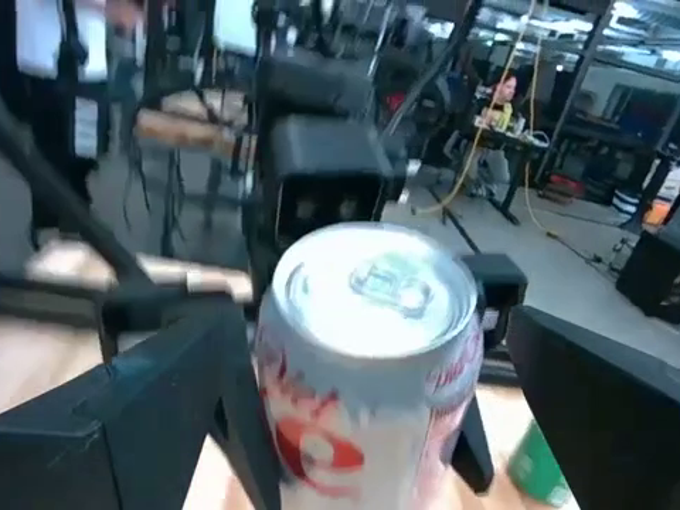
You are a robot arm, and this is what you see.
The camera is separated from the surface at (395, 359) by 11 cm.
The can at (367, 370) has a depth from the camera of 11 cm.
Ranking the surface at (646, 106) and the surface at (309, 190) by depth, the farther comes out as the surface at (646, 106).
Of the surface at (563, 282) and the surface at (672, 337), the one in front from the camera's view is the surface at (672, 337).
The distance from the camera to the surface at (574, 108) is 407 cm.
